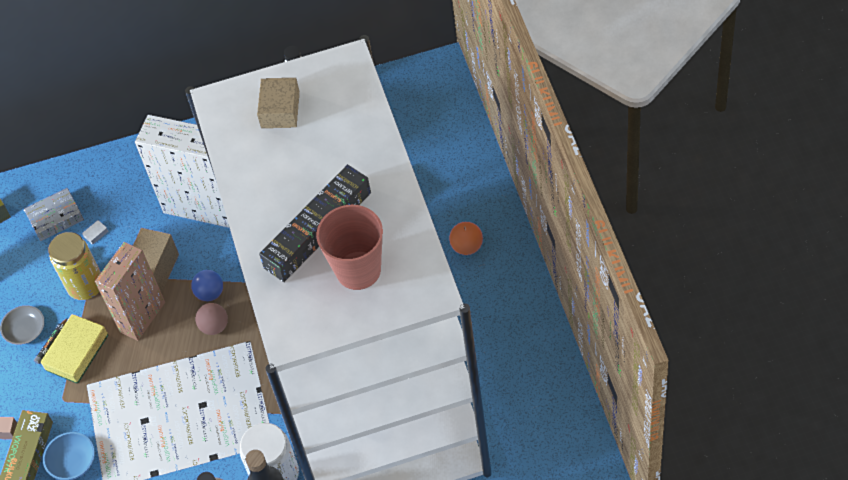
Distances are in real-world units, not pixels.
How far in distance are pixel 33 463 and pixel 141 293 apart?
34.4 cm

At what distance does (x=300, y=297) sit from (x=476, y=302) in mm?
668

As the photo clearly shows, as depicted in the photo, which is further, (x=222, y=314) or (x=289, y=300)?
(x=222, y=314)

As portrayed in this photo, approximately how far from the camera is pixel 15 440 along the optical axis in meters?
2.868

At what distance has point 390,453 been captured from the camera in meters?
2.666

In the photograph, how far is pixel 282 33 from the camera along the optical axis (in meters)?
3.305

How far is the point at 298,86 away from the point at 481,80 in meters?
0.662

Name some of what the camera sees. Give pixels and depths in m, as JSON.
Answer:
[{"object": "ball", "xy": [207, 285], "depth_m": 2.981}]

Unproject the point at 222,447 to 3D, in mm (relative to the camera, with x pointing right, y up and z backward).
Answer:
(-345, -355, -2865)

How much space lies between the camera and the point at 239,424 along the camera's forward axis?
9.467ft

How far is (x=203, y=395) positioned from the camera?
9.587 ft

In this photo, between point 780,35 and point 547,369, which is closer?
point 547,369

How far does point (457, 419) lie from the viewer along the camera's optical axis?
268.7 cm

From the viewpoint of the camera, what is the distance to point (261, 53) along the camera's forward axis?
3336 millimetres

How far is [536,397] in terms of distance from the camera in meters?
2.863

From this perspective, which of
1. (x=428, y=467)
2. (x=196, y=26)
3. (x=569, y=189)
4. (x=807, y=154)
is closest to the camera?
(x=569, y=189)

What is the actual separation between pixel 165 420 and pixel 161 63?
76.0 cm

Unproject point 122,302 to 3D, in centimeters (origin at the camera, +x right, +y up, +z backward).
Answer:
(-52.0, -10.8, -288.7)
